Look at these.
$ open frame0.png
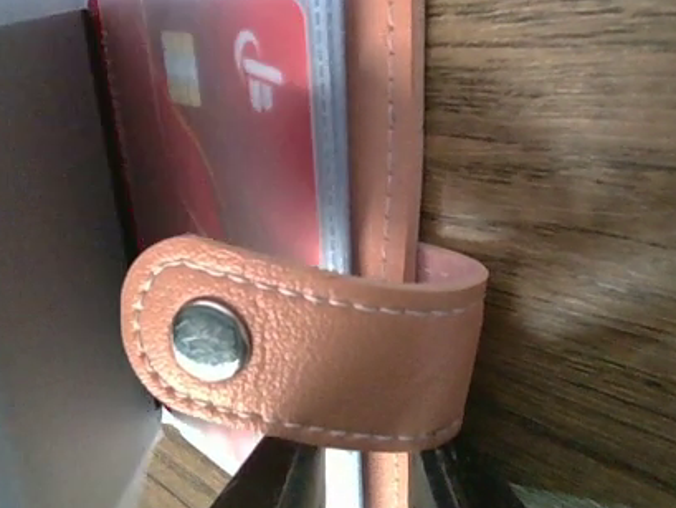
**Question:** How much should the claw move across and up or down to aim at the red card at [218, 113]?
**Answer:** left by 0.8 inches / up by 1.8 inches

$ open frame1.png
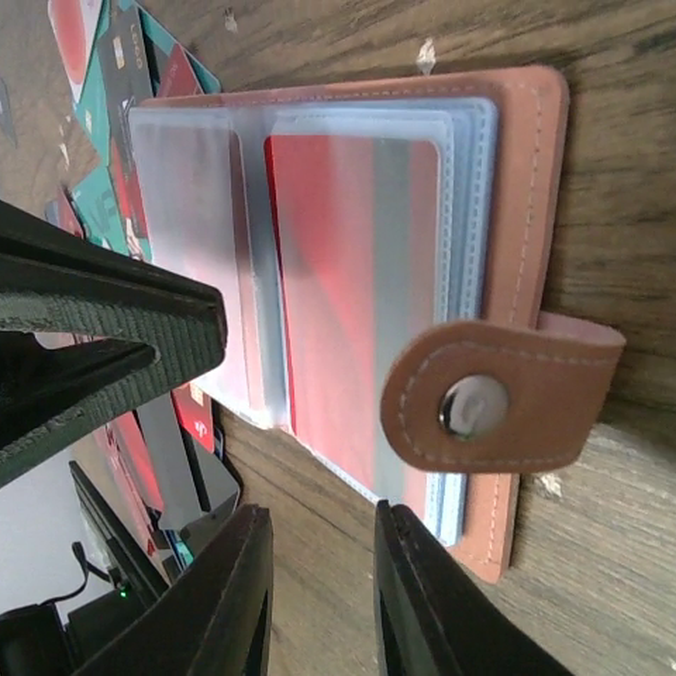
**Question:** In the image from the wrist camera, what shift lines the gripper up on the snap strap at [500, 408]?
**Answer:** right by 0.9 inches / up by 1.3 inches

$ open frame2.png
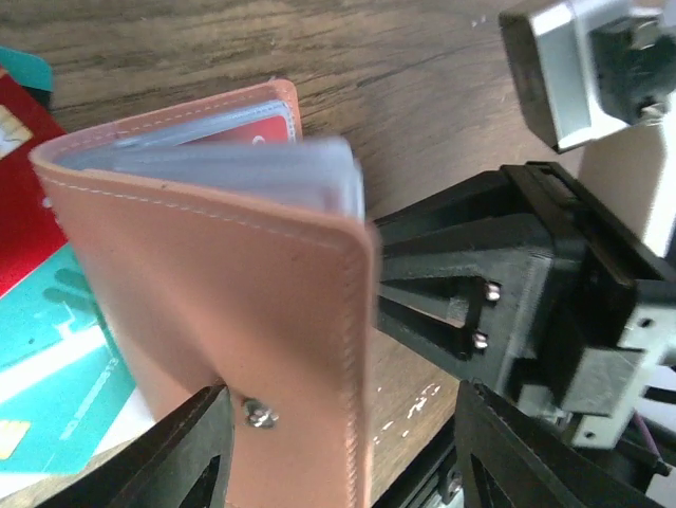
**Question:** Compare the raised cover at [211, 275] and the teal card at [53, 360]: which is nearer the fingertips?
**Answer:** the raised cover

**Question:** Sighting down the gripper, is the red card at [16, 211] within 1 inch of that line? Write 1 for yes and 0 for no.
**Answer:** 0

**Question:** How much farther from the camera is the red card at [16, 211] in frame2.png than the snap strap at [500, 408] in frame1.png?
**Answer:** 0.9 inches

